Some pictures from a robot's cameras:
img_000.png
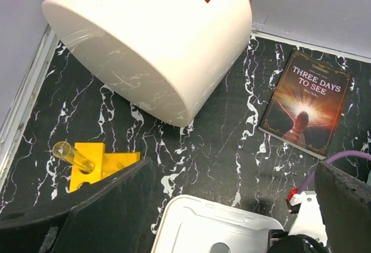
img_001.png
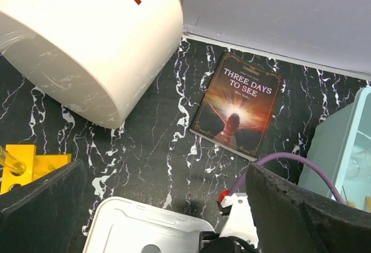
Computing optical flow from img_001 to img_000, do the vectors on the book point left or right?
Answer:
right
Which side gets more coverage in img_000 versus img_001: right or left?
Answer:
left
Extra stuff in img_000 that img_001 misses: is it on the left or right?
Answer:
left
